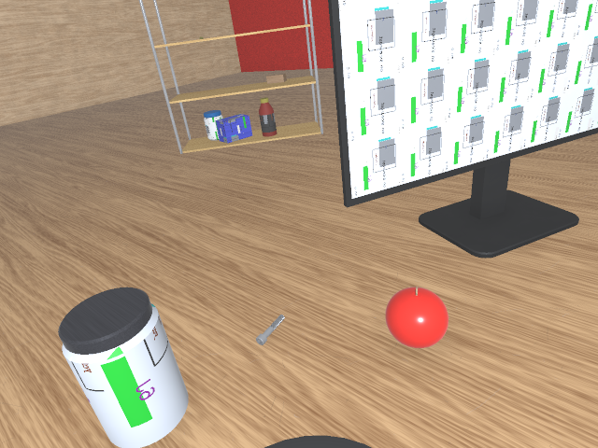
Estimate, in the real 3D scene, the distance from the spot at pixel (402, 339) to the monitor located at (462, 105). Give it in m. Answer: Around 0.348 metres.
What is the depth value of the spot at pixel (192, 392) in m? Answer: Around 0.438 metres.
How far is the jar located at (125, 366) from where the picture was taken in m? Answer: Around 0.338 metres.
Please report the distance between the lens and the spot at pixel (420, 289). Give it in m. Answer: Around 0.449 metres.
